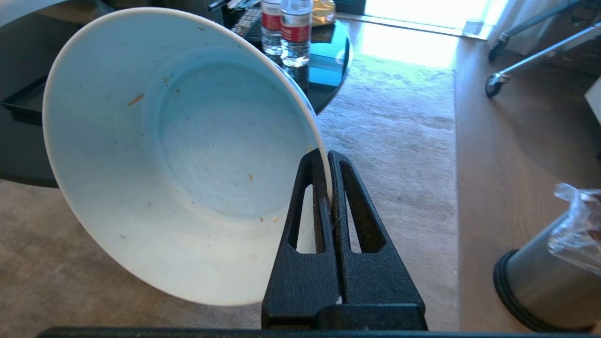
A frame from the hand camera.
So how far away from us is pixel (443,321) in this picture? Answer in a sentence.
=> It's roughly 75.1cm from the lens.
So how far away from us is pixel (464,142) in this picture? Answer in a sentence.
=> It's roughly 118.9cm from the lens.
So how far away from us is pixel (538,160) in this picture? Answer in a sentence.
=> It's roughly 113.4cm from the lens.
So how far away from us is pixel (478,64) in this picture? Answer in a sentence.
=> It's roughly 157.3cm from the lens.
